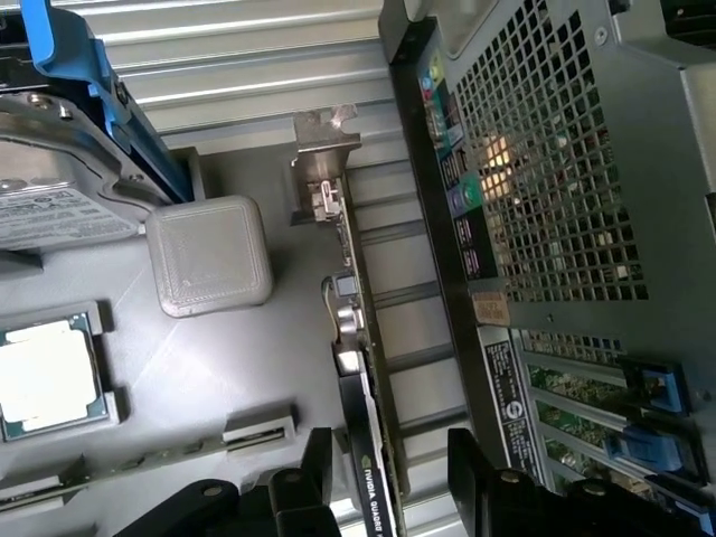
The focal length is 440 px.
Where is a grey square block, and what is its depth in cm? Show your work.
Location: (207, 245)
Opposite edges: (153, 266), (265, 246)
Apparent size = √((265 − 153)² + (266 − 246)²) = 114 px
Physical size ≈ 2.8 cm
Distance = focal length × physical size / apparent size = 440 × 2.8 / 114 = 10.8 cm
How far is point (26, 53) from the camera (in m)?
0.095
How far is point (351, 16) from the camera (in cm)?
27.2
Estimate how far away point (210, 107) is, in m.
0.256
